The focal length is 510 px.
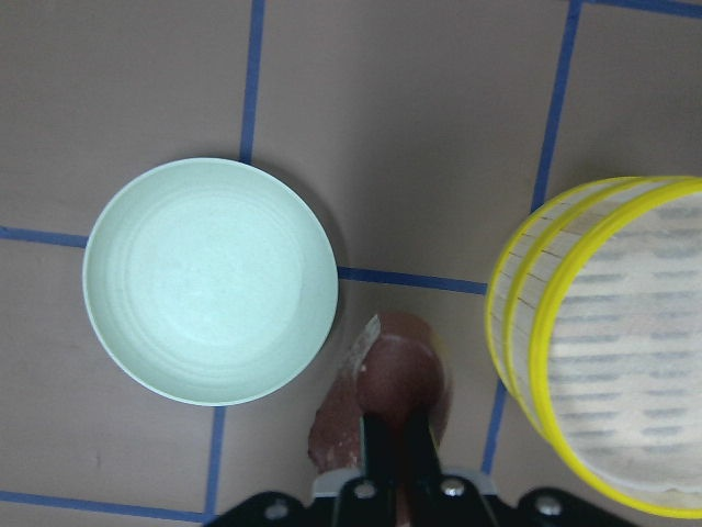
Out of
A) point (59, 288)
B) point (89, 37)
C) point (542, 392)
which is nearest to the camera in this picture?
point (542, 392)

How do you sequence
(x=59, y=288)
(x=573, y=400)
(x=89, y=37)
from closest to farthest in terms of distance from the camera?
1. (x=573, y=400)
2. (x=89, y=37)
3. (x=59, y=288)

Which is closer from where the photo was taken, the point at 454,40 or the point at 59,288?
the point at 454,40

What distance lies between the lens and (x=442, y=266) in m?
0.43

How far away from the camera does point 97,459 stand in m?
0.45

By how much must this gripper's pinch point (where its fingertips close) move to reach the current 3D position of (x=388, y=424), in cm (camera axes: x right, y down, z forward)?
(-0.2, -0.8, -0.3)

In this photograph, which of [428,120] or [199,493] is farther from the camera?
[199,493]

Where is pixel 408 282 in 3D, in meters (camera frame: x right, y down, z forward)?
(0.045, 0.017, 0.429)

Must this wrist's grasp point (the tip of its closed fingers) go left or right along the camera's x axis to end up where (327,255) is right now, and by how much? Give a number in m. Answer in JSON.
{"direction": "left", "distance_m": 0.034}

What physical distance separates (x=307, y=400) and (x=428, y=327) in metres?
0.29

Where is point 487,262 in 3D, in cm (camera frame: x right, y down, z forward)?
(11.1, 0.0, 42.7)

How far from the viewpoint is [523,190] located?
418 mm

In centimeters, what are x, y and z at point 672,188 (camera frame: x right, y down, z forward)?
(18.7, -4.4, 29.9)

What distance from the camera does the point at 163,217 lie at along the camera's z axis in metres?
0.41

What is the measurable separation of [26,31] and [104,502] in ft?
1.33

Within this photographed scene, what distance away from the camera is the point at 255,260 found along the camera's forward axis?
0.42 meters

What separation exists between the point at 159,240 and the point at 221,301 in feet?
0.23

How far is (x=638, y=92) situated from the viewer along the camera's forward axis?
40.7 centimetres

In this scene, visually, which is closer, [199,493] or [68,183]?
[68,183]

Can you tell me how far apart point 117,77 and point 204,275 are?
6.70 inches

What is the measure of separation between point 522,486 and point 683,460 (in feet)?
0.47

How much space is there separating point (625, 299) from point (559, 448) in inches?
4.31

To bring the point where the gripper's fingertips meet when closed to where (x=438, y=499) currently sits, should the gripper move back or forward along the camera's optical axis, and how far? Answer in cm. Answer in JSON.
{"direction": "back", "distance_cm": 4.9}

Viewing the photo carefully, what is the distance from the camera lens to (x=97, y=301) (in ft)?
1.34

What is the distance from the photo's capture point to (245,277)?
425 mm

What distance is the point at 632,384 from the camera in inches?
13.90

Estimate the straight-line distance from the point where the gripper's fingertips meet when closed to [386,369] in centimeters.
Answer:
2.4
